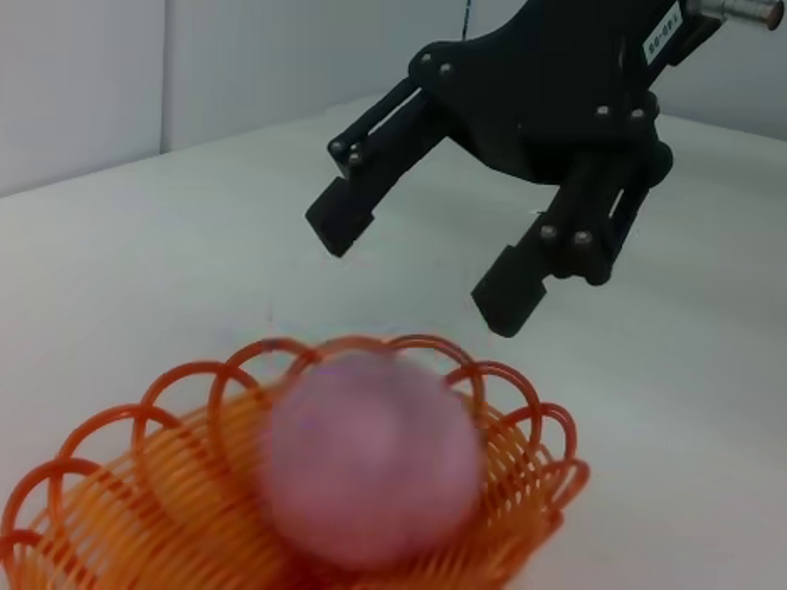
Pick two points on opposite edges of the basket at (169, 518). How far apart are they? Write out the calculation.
Physical span ~ 15.4 cm
Opposite edges: (47, 463), (582, 463)
Span in pixels = 582 - 47 = 535 px
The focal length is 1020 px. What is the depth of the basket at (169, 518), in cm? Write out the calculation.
Distance = focal length * physical span / span in pixels = 1020 * 15.4 / 535 = 29.4 cm
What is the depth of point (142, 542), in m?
0.274
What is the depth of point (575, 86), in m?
0.283
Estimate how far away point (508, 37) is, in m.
0.296
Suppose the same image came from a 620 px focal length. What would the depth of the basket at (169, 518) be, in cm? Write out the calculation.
Distance = focal length * physical span / span in pixels = 620 * 15.4 / 535 = 17.8 cm
